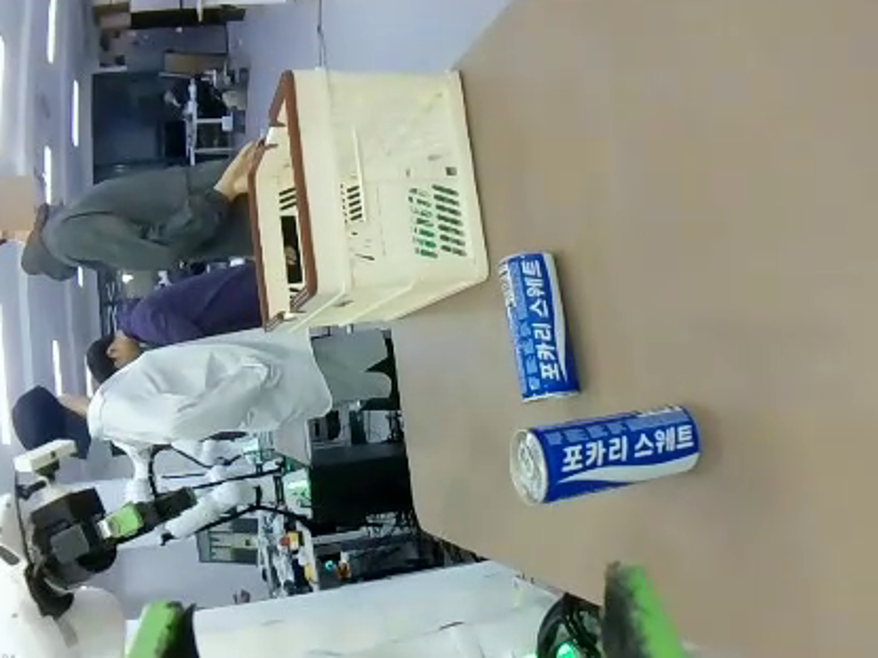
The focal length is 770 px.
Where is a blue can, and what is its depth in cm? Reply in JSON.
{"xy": [580, 458], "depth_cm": 49.6}
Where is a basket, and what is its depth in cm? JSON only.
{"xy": [362, 199], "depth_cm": 78.6}
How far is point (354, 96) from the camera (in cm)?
79.2
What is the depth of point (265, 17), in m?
6.24
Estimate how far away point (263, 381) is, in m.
1.95
